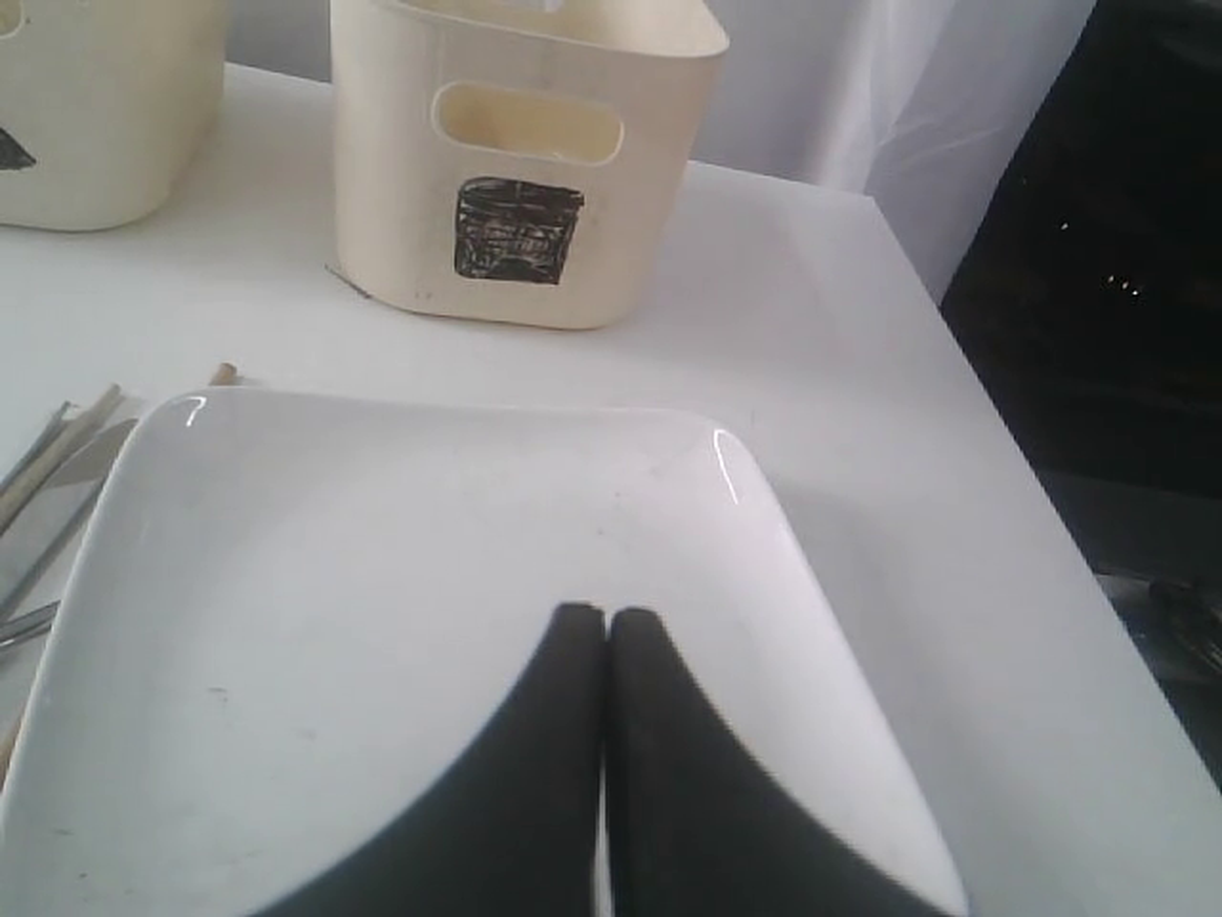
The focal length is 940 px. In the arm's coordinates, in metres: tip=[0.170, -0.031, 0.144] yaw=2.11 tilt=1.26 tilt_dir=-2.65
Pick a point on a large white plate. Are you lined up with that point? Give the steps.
Large white plate: pixel (382, 556)
Spot straight below the gripper: below the picture
Error right in the picture ≈ -0.055 m
Error up in the picture ≈ 0.165 m
Picture right, in the arm's axes = (cos(yaw), sin(yaw)) = (cos(2.11), sin(2.11)) = (-0.513, 0.858)
Picture up, in the arm's axes = (-sin(yaw), cos(yaw)) = (-0.858, -0.513)
Move = error right · picture right + error up · picture up = -0.055 · (-0.513, 0.858) + 0.165 · (-0.858, -0.513) = (-0.113, -0.132) m
Target = tip + move = (0.170, -0.031) + (-0.113, -0.132) = (0.057, -0.163) m
Length of the move = √((-0.113)² + (-0.132)²) = 0.174 m
Lined up (within 0.02 m)? 0.174 ≥ 0.02, so no
